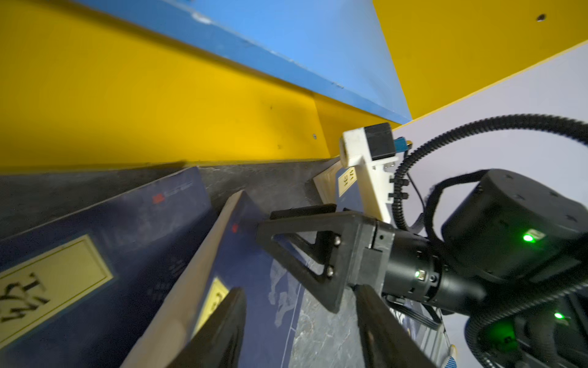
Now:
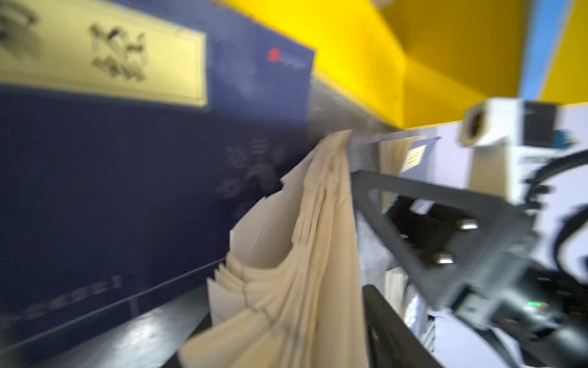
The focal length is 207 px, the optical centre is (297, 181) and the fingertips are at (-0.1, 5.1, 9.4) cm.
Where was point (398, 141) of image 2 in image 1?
[326, 172]
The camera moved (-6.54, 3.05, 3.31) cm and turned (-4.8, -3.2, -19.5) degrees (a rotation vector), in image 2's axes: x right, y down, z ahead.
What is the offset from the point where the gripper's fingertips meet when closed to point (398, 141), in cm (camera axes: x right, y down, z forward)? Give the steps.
In image 1: (326, 172)
Lens distortion: small
With the camera's turn undone = (326, 172) rotated by (4.8, 3.2, 19.5) degrees = (342, 167)
Shift in x = 342 − 398 = -56 px
Pixels from centre = 342 − 297 = 45 px
Depth = (focal length × move right − pixels from centre × move ahead) / shift = (207 × (-6.54) − 45 × 3.31) / (-56) = (-1353.78 − 148.95) / (-56) = -1502.73 / (-56) = 26.8 cm
Right of the camera ≈ 13.0 cm
Down from the camera ≈ -4.8 cm
From the fingertips = (right, down, depth) − fingertips = (13.0, -4.8, 26.8) − (-0.1, 5.1, 9.4) = (13.1, -9.9, 17.4) cm
Between the fingers? no
